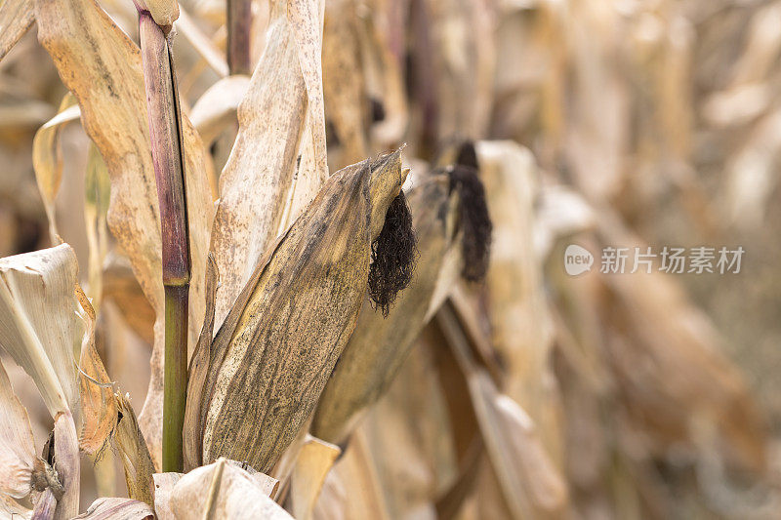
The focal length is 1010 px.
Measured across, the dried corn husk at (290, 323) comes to 68 mm.
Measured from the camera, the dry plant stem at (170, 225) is 607 mm away.
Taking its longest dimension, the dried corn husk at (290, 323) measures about 218 mm.
